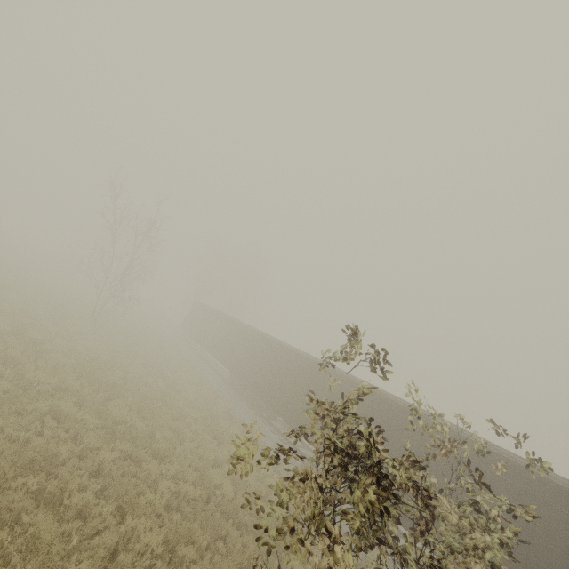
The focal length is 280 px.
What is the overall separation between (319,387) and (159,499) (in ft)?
30.3

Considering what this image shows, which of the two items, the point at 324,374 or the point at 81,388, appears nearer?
the point at 81,388

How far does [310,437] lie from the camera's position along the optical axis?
14086 millimetres

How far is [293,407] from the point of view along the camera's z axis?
52.0ft

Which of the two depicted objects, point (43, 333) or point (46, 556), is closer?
point (46, 556)

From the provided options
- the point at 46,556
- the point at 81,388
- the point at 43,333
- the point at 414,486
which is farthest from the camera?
the point at 43,333

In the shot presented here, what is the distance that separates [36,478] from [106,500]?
5.63 ft

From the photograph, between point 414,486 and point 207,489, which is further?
point 207,489

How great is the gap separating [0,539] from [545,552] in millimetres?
12201

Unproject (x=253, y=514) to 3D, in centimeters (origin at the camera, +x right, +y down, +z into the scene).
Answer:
(-92, 688, 852)

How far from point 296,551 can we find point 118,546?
491 cm

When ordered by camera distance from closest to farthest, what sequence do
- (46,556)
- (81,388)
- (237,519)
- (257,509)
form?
(257,509), (46,556), (237,519), (81,388)

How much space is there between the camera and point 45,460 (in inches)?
252

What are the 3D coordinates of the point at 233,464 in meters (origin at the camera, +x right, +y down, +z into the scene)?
(-0.64, 2.25, 3.56)

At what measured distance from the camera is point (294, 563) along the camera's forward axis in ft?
12.5

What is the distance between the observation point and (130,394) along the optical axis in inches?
498

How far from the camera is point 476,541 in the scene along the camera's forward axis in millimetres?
3486

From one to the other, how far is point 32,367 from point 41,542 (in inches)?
299

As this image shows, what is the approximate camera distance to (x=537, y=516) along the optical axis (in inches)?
150

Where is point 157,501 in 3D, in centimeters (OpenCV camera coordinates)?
(-312, 535, 700)

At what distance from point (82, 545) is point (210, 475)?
436 cm
